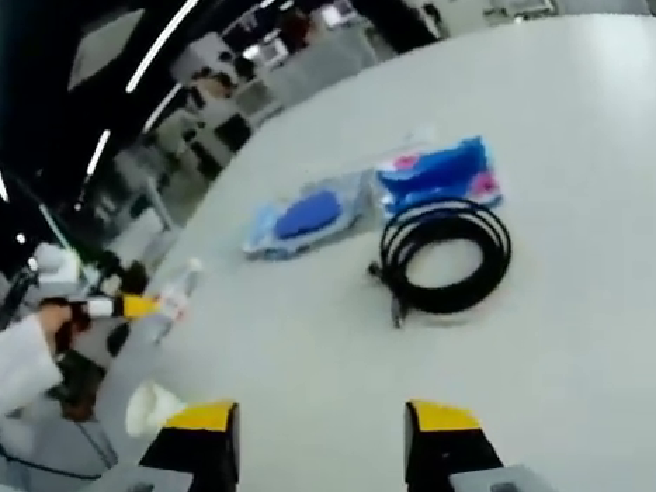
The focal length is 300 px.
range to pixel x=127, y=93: 317.5 cm
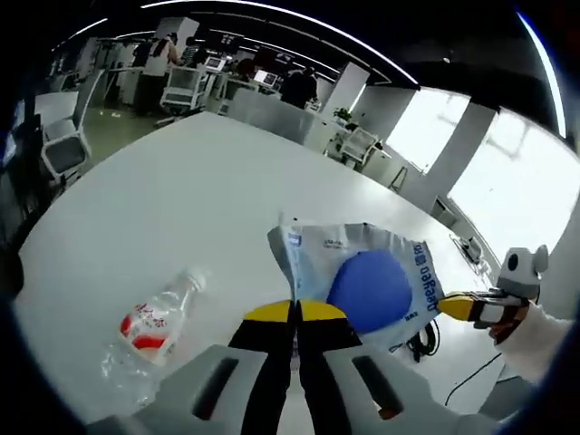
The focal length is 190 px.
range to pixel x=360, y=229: 16.9 cm
